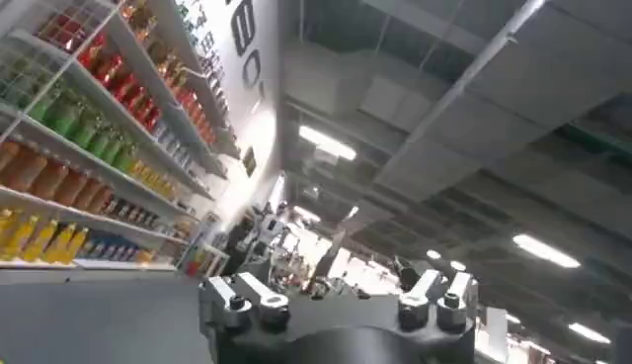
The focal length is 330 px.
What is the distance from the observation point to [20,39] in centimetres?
146.4

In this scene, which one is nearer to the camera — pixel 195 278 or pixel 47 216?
pixel 47 216

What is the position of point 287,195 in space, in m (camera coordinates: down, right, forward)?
(0.153, -0.736, 7.539)

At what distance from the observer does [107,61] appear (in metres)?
1.74

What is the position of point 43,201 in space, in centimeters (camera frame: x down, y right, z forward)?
(6.6, -145.2, 170.1)

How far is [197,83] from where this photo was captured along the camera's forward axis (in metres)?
2.64

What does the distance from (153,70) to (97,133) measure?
0.50 meters

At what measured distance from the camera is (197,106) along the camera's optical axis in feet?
9.24

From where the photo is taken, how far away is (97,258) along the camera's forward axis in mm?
2636

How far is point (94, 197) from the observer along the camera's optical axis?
217.4cm

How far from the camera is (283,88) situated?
5.02 meters

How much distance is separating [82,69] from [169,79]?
777 millimetres

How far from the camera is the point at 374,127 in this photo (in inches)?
185.02

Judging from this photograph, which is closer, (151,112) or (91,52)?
(91,52)

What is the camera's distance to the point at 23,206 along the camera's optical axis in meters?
1.67

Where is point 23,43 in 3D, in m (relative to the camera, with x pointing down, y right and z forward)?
(-0.665, -1.359, 1.487)

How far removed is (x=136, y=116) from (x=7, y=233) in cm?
93.9

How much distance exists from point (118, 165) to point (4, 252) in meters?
0.81

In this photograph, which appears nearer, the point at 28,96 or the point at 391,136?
the point at 28,96

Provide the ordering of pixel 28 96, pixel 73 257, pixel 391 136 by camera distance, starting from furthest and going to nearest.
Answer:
pixel 391 136, pixel 73 257, pixel 28 96

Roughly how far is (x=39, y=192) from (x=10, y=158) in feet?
0.86

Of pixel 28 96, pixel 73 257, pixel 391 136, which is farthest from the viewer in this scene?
pixel 391 136

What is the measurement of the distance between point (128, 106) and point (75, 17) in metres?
0.53
